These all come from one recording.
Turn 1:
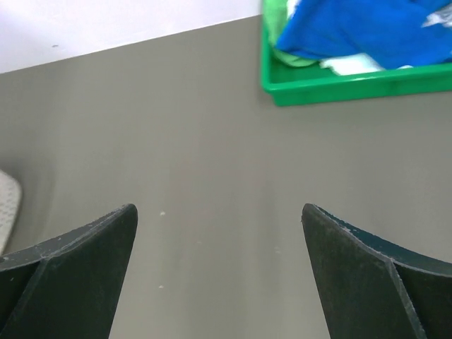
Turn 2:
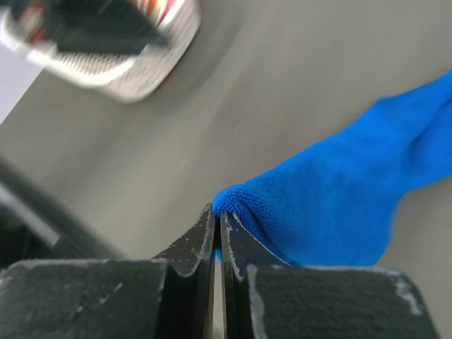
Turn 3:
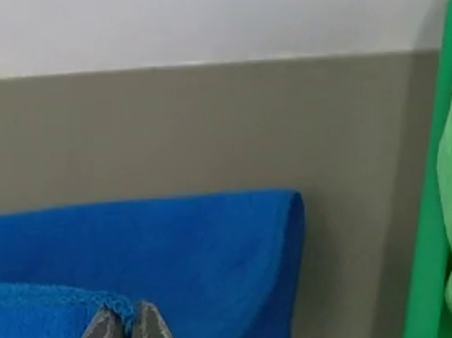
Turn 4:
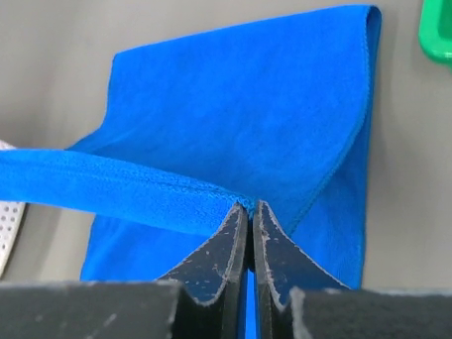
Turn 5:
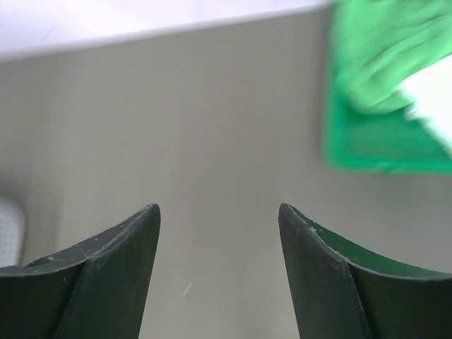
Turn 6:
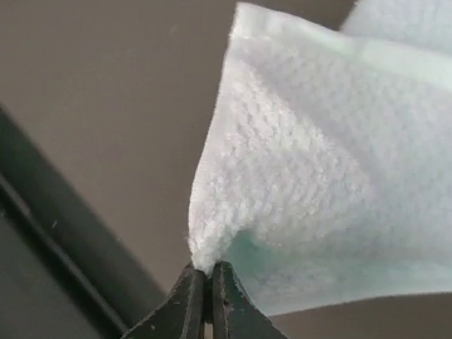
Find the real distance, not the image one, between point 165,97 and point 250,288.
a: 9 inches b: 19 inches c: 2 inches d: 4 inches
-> d
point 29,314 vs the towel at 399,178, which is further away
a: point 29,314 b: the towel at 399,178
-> a
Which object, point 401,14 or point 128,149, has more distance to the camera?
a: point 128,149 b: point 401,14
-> a
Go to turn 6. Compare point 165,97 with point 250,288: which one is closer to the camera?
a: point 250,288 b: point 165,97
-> a
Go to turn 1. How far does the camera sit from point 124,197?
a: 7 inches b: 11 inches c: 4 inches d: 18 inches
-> d
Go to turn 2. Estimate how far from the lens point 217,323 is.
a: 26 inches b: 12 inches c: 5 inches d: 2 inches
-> b
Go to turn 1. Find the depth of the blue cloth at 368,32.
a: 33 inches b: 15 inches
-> b
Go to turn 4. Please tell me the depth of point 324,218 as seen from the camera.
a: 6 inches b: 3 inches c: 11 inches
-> c
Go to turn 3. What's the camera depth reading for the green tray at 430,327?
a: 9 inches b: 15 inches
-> a
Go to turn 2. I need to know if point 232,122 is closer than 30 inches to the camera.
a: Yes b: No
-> a
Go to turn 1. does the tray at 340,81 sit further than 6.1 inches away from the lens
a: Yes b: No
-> a
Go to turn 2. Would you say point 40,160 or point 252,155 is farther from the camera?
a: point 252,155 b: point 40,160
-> b
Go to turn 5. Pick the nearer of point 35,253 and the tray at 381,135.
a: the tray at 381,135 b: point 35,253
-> a
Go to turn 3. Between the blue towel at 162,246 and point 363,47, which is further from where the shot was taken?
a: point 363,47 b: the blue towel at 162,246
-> a
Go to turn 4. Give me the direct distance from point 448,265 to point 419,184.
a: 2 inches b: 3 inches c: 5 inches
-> a
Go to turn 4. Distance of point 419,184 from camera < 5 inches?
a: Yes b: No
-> b
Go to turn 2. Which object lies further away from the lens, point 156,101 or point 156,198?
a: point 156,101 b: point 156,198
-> a
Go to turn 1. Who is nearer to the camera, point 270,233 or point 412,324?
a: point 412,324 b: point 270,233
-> a
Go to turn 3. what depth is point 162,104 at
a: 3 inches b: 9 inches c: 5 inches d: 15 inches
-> d
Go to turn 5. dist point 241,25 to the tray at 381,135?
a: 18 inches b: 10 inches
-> b
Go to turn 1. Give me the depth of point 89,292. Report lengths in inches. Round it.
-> 4 inches.
